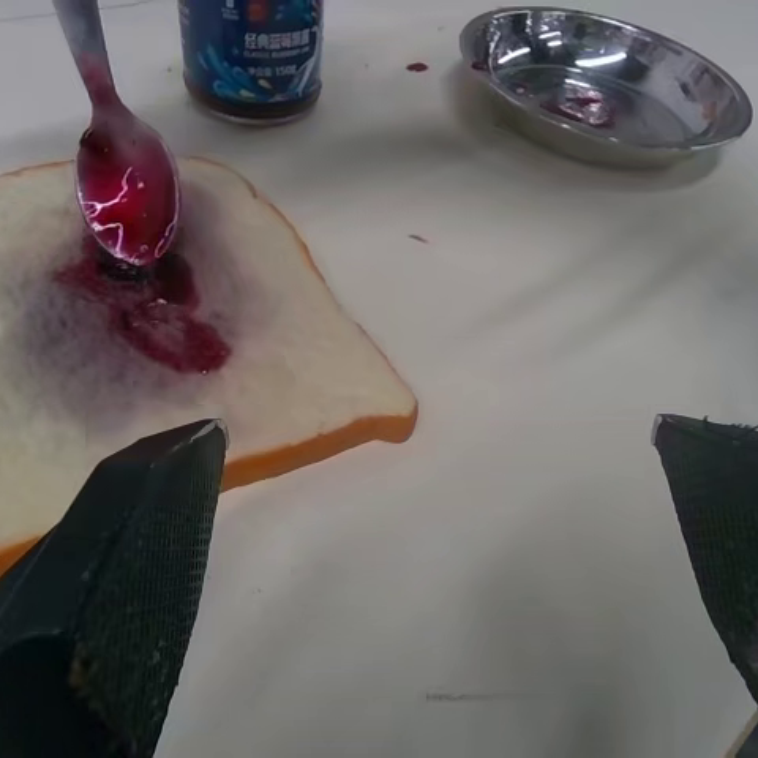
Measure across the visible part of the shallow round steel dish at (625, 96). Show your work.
Real span ~ 13.7 cm
Opposite edges: (463, 53), (745, 128)
Apparent span = sqrt((745 - 463)**2 + (128 - 53)**2) = 292 px
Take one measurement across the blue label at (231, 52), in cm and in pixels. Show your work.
Real span ~ 5.5 cm
Opposite edges: (183, 52), (319, 52)
Apparent span = 319 - 183 = 136 px
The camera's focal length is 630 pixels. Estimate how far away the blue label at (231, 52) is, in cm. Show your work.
Distance from the camera = focal length * real span / apparent span = 630 * 5.5 / 136 = 25.5 cm
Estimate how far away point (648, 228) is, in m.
0.262
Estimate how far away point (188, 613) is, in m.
0.084
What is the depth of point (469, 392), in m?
0.188
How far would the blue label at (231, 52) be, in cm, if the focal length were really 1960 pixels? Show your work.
Distance from the camera = focal length * real span / apparent span = 1960 * 5.5 / 136 = 79.3 cm
